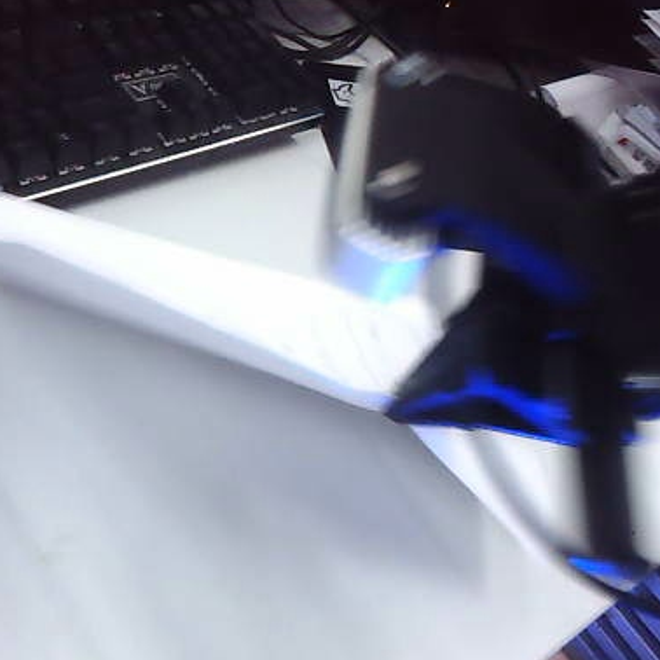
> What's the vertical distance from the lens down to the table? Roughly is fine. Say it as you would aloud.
Thirty-one centimetres
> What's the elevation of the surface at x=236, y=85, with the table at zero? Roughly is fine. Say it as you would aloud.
Four centimetres
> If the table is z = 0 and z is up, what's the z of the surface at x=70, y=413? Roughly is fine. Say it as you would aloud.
Zero centimetres
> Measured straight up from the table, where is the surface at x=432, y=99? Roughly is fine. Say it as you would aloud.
Twenty-two centimetres
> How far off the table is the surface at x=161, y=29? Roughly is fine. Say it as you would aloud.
Five centimetres
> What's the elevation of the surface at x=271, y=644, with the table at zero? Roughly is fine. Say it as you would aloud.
Zero centimetres
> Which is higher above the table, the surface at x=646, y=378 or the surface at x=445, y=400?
The surface at x=646, y=378
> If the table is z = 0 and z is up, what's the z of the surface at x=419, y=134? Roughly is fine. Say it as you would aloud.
Twenty-one centimetres
